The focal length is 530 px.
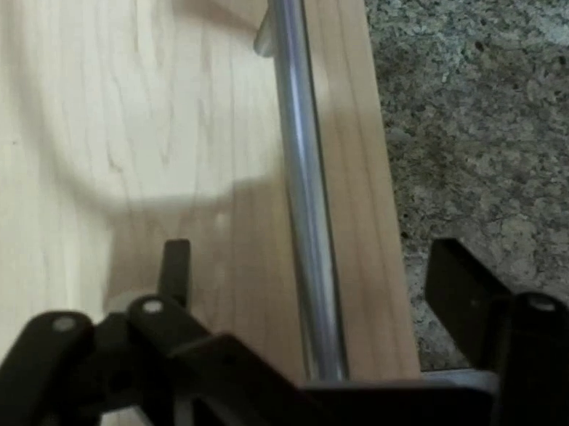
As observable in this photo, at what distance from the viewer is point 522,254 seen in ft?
1.884

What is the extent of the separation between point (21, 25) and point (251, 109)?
0.087m

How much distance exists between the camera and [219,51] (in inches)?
7.83

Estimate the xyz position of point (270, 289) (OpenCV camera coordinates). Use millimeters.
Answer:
(-5, 26, 180)

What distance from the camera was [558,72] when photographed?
0.651 m

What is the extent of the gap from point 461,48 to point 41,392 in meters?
0.623

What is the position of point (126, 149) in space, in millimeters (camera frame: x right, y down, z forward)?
(-54, -22, 178)

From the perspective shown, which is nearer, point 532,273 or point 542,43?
point 532,273

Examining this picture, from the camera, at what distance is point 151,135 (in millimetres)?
182

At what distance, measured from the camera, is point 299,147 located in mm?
164

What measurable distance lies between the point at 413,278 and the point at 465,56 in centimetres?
26.4

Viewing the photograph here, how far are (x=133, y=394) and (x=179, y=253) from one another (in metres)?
0.052

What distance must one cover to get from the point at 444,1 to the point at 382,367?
556mm

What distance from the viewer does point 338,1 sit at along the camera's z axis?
221 mm

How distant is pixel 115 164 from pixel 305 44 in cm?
7.4

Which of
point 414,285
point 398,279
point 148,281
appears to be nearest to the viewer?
point 148,281

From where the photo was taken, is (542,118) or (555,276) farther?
(542,118)

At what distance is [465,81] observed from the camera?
61.3 cm

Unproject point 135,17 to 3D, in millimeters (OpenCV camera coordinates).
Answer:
(-55, -73, 192)

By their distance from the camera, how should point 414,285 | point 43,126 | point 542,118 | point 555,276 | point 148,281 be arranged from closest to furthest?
point 148,281
point 43,126
point 414,285
point 555,276
point 542,118

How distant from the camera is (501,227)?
0.576 meters

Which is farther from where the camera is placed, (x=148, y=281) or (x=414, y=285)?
(x=414, y=285)

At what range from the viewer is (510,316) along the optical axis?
134 millimetres
